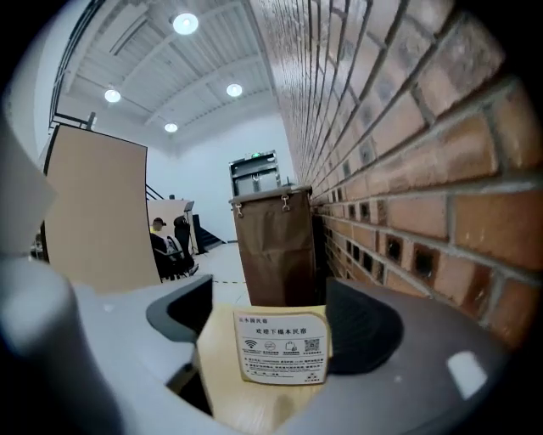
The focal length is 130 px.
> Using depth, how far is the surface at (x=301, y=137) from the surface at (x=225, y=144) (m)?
Around 4.665m.
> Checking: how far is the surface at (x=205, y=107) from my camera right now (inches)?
Around 158.9in.
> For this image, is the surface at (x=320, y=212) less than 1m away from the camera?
Yes.
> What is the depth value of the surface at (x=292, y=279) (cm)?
Around 56.4cm.
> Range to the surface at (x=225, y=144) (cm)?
Around 457.3cm.
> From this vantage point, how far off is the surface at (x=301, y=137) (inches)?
Around 39.8in.
